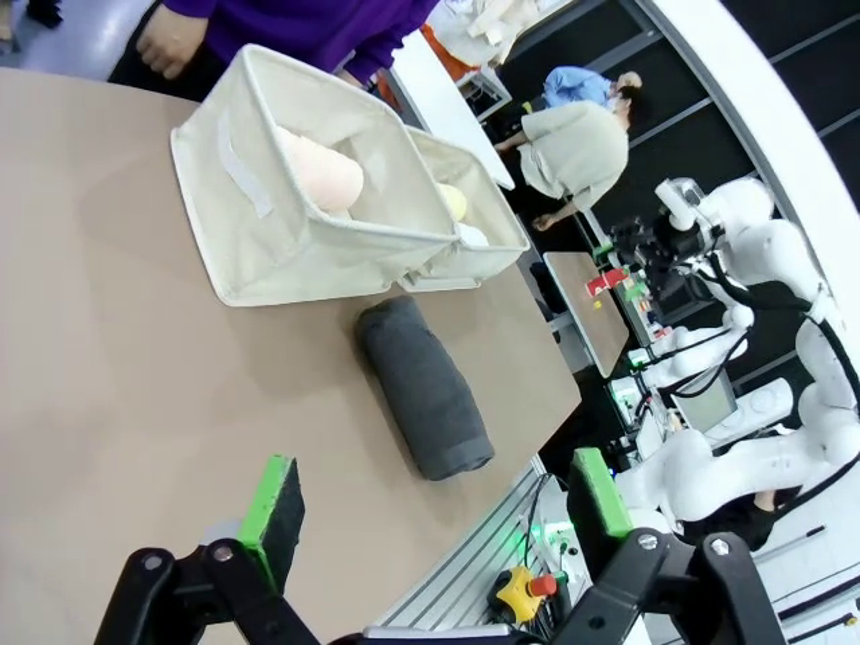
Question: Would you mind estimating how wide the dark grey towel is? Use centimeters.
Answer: It's about 8.3 centimeters across.

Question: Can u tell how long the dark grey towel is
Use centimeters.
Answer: Probably 19.7 centimeters.

